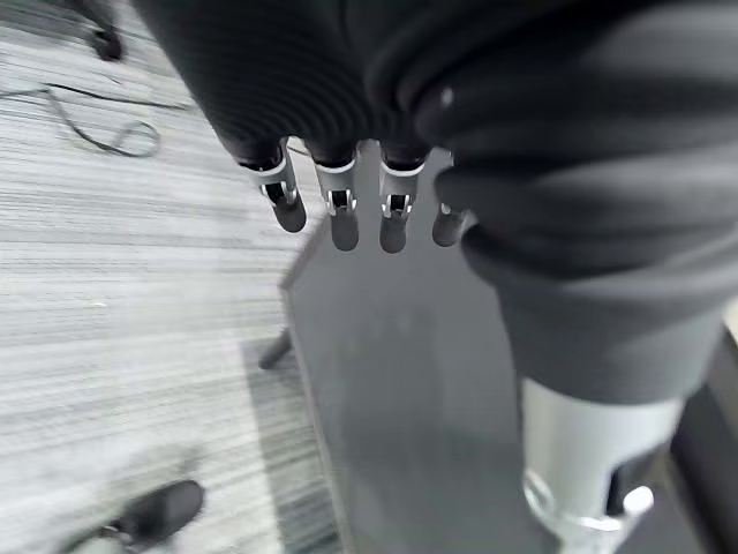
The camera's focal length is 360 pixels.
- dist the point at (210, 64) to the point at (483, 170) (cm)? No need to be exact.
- Approximately 5 centimetres.
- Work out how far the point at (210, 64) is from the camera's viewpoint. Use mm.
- Approximately 65 millimetres.
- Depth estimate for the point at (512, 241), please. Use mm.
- Approximately 68 millimetres.
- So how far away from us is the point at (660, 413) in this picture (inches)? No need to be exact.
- Approximately 3 inches.
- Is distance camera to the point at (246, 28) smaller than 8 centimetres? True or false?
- True.
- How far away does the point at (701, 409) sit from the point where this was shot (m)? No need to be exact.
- Approximately 0.16 metres.
